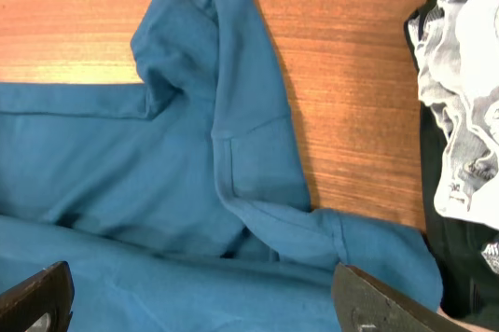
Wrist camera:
The sideways correction needed to align the end effector with the black garment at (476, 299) is 17.6 centimetres to the right.
From the hand camera's perspective, the black garment is offset from the gripper centerline by 9.1 centimetres down.
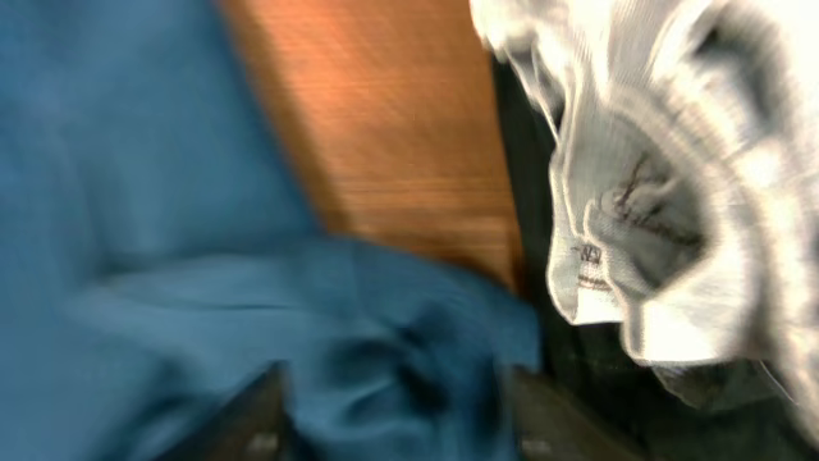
The sideways correction needed to align the end effector with the black garment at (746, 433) is 11.1 centimetres to the right.
From the hand camera's perspective, the black garment is offset from the gripper centerline by 4.5 centimetres down.
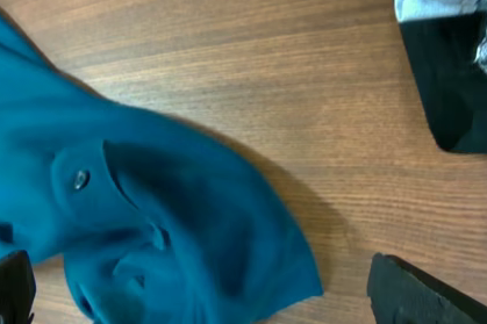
The sideways correction needed to align the end effector with the small button at (81, 174) is 6.9 centimetres to the left.
